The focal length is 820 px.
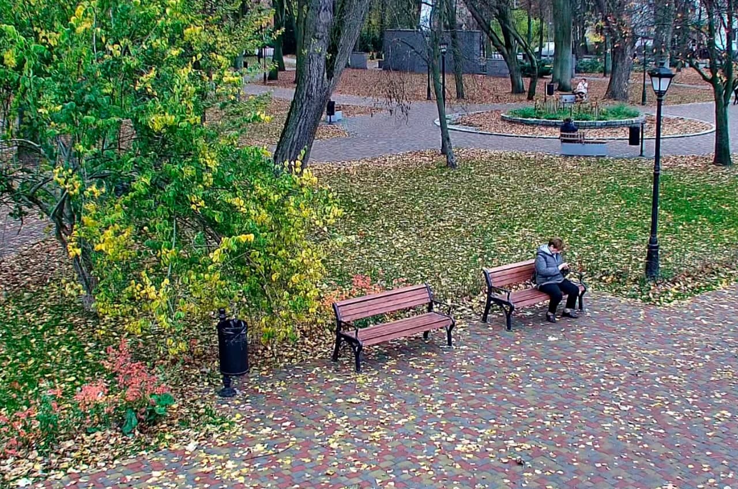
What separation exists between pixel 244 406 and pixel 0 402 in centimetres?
242

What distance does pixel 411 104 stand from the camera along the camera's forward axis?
37.1 metres

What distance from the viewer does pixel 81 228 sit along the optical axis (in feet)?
24.9

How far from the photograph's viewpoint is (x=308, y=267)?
8.63 meters

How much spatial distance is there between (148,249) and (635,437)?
16.4ft

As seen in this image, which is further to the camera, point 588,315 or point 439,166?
point 439,166

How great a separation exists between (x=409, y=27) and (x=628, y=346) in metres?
14.5

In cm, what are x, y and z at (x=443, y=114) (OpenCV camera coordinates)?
(191, -332, 2095)

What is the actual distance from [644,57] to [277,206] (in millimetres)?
20360

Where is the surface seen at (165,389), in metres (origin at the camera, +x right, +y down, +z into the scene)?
(-2.00, 1.43, 8.08)

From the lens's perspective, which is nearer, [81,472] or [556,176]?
[81,472]

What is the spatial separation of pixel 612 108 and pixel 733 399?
24214 millimetres

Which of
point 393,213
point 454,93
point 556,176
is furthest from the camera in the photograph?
point 454,93

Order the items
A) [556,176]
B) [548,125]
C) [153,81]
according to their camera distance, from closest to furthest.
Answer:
[153,81] → [556,176] → [548,125]

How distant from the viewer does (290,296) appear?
8.73m

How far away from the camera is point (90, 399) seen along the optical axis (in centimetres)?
784

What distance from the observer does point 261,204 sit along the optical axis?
8305mm

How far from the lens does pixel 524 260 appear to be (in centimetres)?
1330

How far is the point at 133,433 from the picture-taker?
746cm

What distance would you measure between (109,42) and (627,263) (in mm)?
8560

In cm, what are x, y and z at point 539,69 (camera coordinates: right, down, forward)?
(1062, -1091, 5112)

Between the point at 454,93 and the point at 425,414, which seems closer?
the point at 425,414

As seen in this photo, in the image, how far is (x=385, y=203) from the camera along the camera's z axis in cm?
1722
